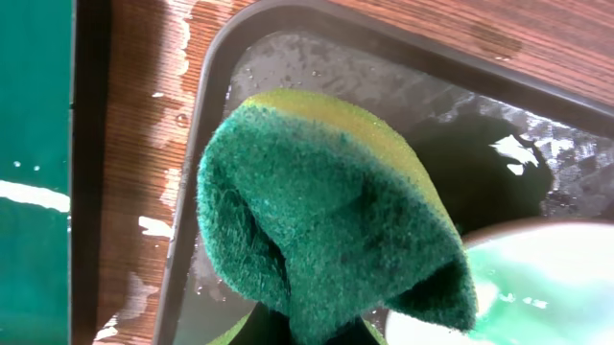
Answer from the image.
Please determine whether the sponge seen at x=326, y=211 is closer to the camera than the spot at pixel x=596, y=73.
yes
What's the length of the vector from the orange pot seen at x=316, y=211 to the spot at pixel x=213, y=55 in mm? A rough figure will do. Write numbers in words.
no orange pot visible
